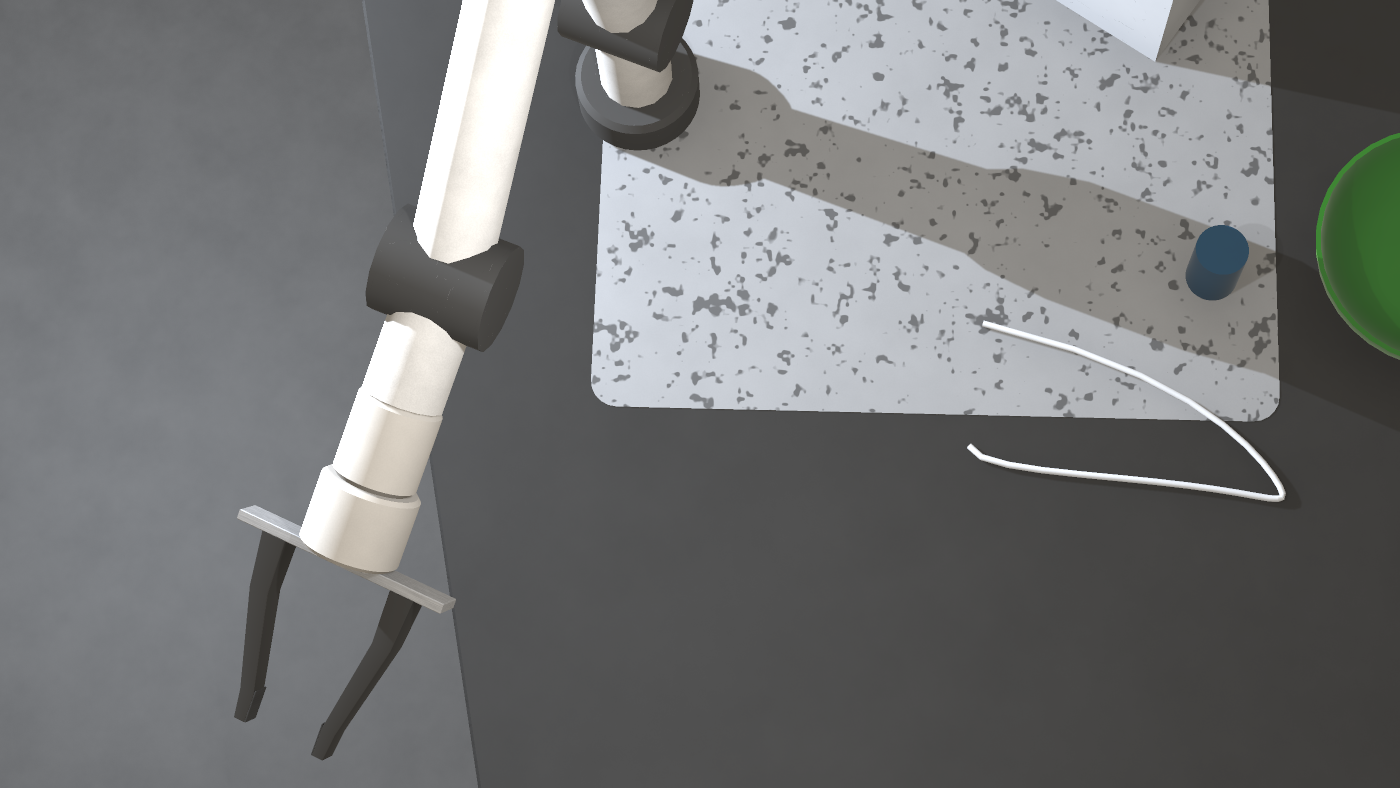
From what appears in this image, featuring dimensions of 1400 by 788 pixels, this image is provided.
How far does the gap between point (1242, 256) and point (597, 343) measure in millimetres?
403

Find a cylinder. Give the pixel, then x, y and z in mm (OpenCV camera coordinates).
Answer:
[1217, 262], at (316, -80, 1684)

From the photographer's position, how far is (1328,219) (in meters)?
1.704

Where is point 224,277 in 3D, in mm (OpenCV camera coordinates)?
(-473, -116, 2739)

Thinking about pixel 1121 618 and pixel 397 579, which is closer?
pixel 397 579

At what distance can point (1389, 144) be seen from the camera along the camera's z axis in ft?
5.587

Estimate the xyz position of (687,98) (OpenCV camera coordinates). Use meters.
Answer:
(-0.008, -0.187, 1.745)

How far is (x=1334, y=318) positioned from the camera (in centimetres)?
172.1

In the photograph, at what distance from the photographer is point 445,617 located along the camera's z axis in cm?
262.7

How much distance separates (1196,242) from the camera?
169.2cm

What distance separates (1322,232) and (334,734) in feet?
2.221

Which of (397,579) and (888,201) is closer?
(397,579)

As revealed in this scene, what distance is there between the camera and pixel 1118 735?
1.648 meters

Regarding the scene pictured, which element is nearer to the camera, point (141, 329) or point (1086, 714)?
point (1086, 714)

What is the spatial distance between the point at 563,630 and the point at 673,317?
21.2 centimetres

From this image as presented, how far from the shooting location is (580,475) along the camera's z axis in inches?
67.28

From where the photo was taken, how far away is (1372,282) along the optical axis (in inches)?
67.82

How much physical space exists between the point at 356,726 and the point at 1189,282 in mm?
1143
